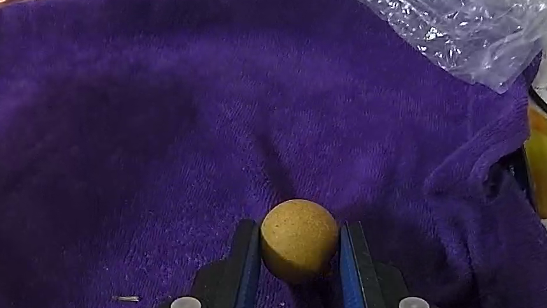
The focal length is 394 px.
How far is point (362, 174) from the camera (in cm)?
15.2
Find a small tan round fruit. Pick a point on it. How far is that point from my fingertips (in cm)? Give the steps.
Where the fingertips would meet: pixel (301, 239), depth ~ 12.9 cm
Small tan round fruit: pixel (298, 247), depth ~ 10.8 cm
Ahead = object depth - fingertip depth = 10.8 - 12.9 = -2.1 cm
Right of the fingertips ~ -0.1 cm
Down from the fingertips ~ -0.4 cm
Straight-line distance = sqrt(ahead**2 + right**2 + down**2) = sqrt((-2.1)**2 + (-0.1)**2 + (-0.4)**2) = 2.1 cm
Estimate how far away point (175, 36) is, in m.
0.21
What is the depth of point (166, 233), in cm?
14.2
